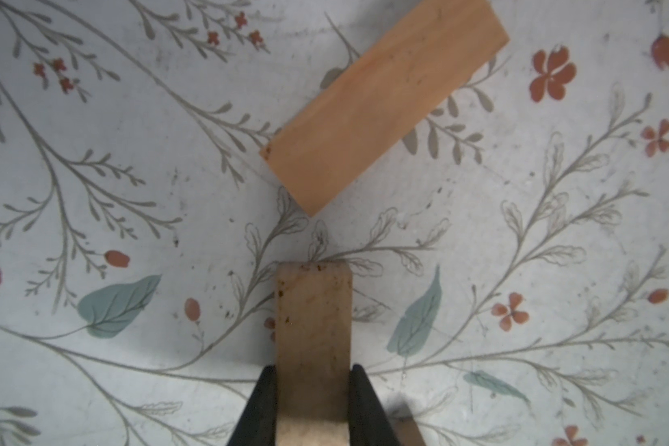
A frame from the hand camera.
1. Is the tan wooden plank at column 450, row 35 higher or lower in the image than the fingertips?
higher
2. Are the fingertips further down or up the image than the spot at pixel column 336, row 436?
up
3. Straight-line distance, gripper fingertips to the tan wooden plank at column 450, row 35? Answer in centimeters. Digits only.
10.9
